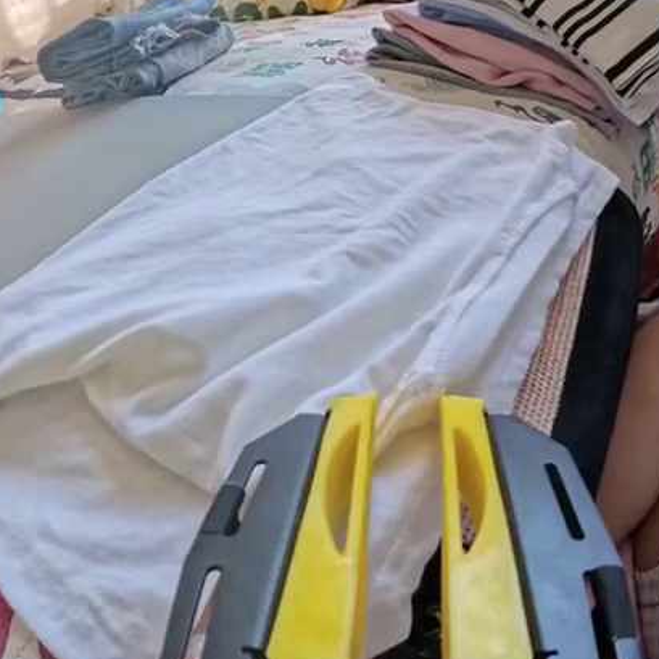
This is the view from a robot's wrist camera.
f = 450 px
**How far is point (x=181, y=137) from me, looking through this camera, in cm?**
approximately 59.7cm

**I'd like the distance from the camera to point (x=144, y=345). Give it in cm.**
approximately 25.5cm

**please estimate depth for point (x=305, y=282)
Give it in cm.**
approximately 29.4cm

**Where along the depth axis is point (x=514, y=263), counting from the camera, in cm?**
approximately 31.2cm

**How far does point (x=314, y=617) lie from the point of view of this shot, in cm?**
approximately 6.3cm

